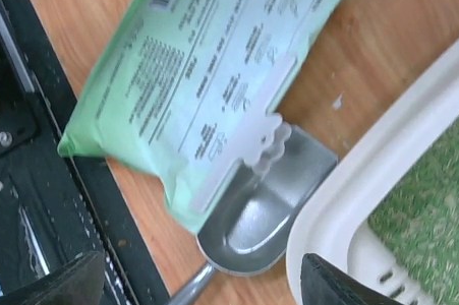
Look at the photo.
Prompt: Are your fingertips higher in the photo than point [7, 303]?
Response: yes

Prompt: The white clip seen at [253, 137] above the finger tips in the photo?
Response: yes

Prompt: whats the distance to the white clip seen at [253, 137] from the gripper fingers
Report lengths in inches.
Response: approximately 7.1 inches

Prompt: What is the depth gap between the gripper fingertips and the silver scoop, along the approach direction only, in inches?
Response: approximately 5.3 inches

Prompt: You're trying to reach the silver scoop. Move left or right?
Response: right

